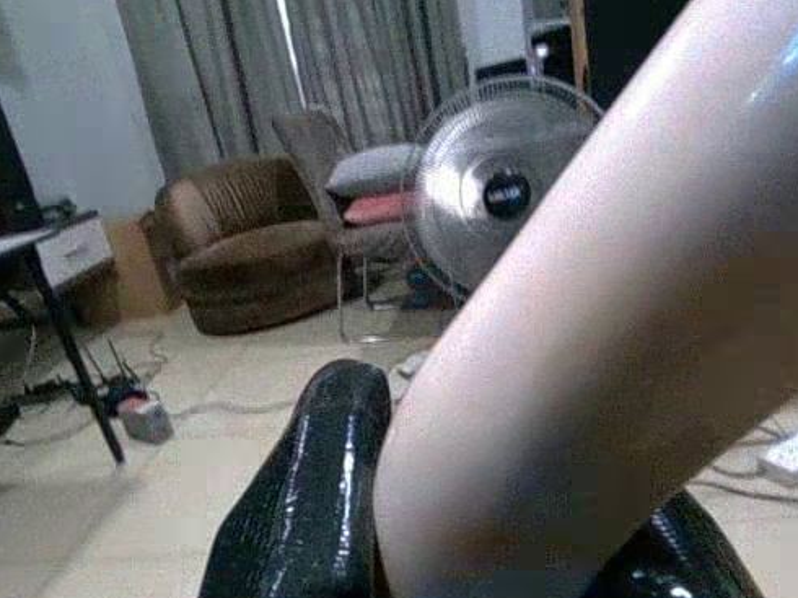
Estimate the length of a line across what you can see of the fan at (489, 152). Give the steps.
True span: about 37.9 cm
Endpoints: (416, 253), (544, 78)
Span in the image = sqrt((544 - 416)^2 + (253 - 78)^2) = 217 px
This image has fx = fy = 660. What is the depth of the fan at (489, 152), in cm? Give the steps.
Depth = focal length * true span / span in the image = 660 * 37.9 / 217 = 115.3 cm
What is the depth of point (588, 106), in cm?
112.5
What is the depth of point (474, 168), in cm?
117.8
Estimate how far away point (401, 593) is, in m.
0.06
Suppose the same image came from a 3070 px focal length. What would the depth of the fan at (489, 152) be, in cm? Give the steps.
Depth = focal length * true span / span in the image = 3070 * 37.9 / 217 = 536.2 cm
